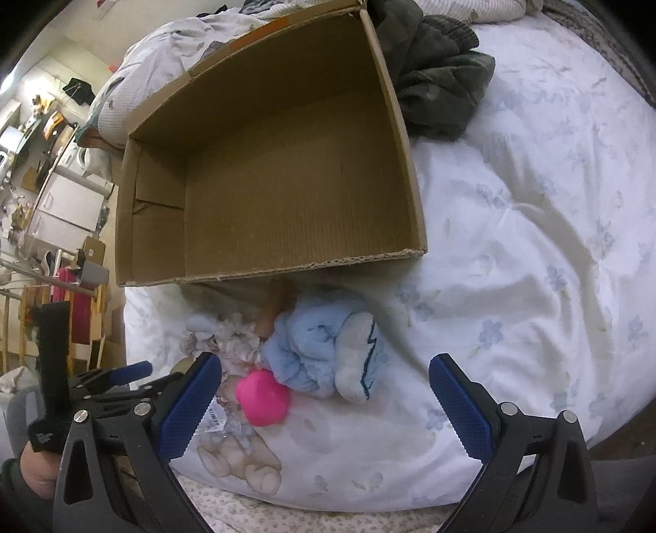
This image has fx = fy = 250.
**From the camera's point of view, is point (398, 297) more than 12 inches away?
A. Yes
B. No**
B

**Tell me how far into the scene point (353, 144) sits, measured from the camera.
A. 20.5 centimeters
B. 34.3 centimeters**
A

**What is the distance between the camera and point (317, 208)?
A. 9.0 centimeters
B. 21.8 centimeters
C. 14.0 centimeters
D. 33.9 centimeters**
B

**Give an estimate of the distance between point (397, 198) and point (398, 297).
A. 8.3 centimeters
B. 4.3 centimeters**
A

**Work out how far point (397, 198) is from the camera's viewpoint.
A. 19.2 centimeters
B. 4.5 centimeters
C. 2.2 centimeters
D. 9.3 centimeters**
A

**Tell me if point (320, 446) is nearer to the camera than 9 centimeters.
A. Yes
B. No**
B

